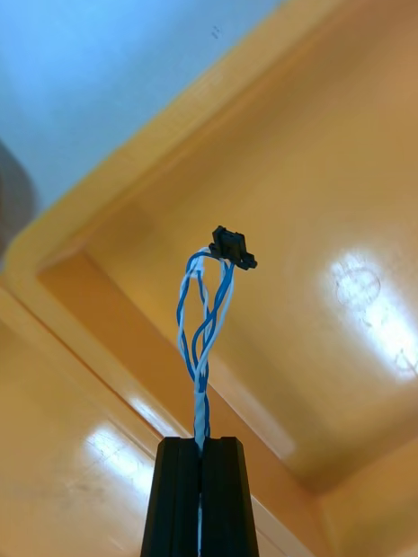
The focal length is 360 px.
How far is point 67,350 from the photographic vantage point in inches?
7.75

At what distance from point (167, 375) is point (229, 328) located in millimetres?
59

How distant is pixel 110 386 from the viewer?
206 millimetres

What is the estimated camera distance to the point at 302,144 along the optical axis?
0.752 feet

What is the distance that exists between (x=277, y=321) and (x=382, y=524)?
0.612 ft

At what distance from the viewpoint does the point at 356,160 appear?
234mm

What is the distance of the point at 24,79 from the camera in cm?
21.1

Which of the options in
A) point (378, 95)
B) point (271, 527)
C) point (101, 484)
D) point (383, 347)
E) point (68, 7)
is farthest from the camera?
point (101, 484)

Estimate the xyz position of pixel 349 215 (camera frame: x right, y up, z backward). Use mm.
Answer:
(96, 44, -245)

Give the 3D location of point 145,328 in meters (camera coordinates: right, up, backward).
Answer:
(-0.046, -0.036, -0.254)

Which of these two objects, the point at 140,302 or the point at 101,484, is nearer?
the point at 140,302

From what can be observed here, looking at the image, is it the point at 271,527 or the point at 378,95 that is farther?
the point at 271,527

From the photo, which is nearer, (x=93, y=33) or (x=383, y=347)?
(x=93, y=33)

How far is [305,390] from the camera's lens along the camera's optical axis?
288mm

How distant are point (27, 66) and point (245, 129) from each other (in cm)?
13.9

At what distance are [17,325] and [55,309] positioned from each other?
23mm

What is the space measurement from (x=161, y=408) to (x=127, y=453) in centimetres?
12.1

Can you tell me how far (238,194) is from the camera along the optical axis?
23.8 centimetres

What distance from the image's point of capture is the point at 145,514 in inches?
12.78

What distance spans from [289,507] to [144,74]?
1.053 feet

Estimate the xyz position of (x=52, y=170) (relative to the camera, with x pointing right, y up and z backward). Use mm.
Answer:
(-103, 71, -229)

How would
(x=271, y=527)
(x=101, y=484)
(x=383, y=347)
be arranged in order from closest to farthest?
1. (x=271, y=527)
2. (x=383, y=347)
3. (x=101, y=484)

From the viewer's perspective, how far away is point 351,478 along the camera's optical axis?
317 millimetres
